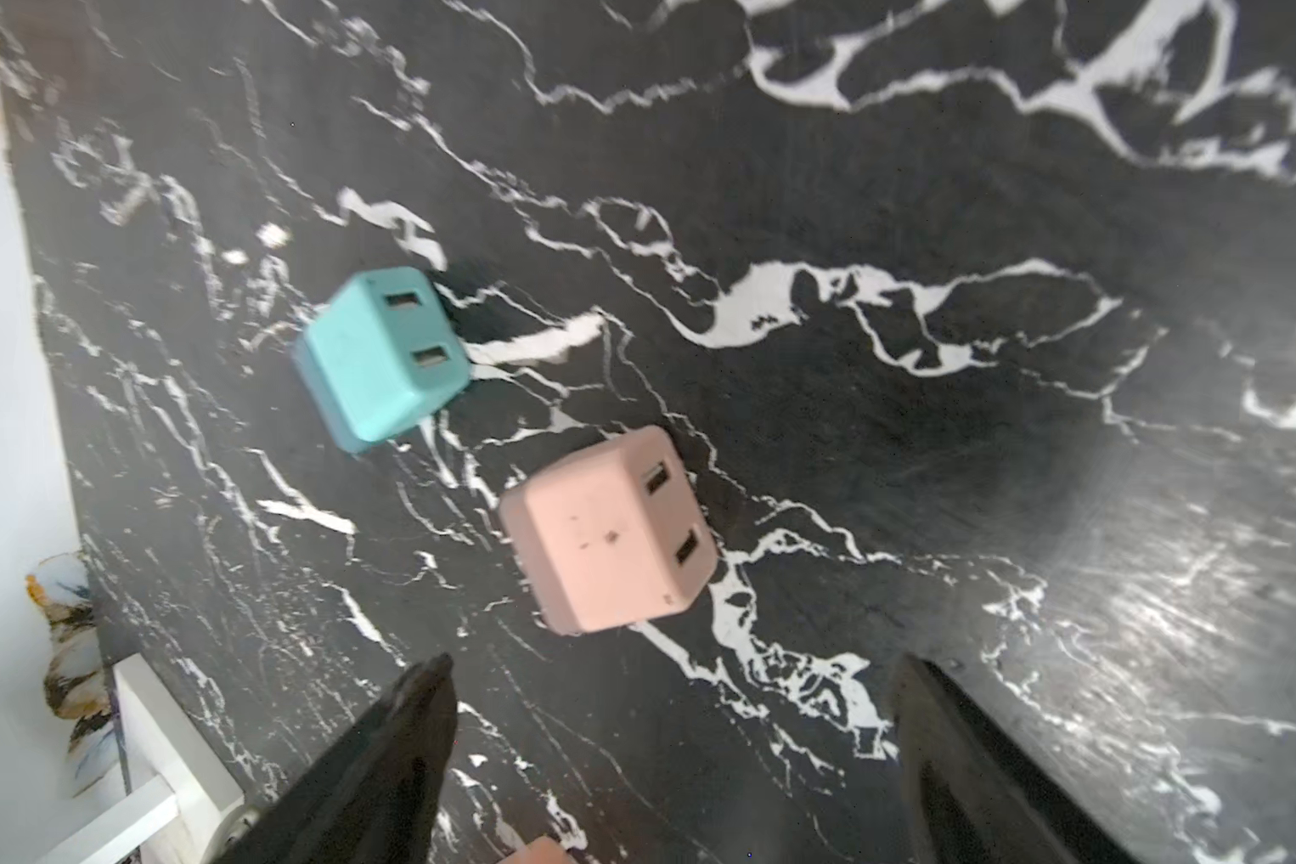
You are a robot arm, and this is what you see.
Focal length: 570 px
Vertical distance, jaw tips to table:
6cm
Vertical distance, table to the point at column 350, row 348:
3cm
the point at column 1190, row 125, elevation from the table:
0cm
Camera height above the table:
13cm
